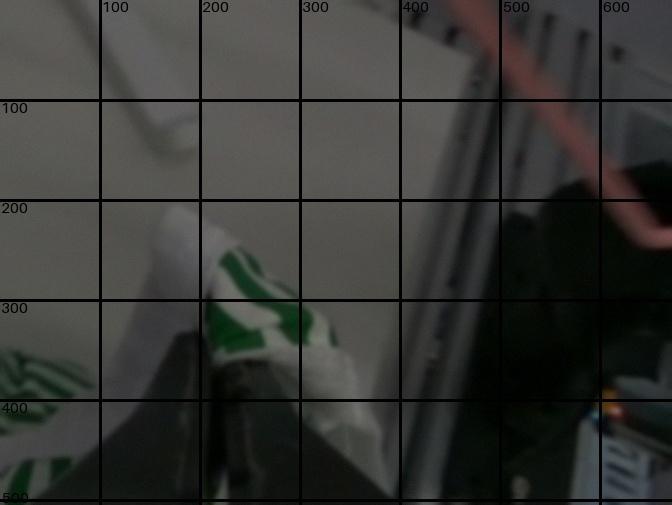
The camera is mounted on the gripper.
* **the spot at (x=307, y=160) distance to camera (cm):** 60.2
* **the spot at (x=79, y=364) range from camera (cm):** 47.5
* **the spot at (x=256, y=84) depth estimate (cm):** 62.0
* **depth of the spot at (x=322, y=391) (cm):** 14.1
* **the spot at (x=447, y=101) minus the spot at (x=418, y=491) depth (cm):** 17.3
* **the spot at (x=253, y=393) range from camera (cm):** 11.7
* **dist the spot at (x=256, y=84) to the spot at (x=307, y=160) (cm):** 6.5
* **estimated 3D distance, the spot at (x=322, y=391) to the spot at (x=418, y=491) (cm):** 38.0
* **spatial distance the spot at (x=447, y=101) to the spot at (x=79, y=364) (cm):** 33.1
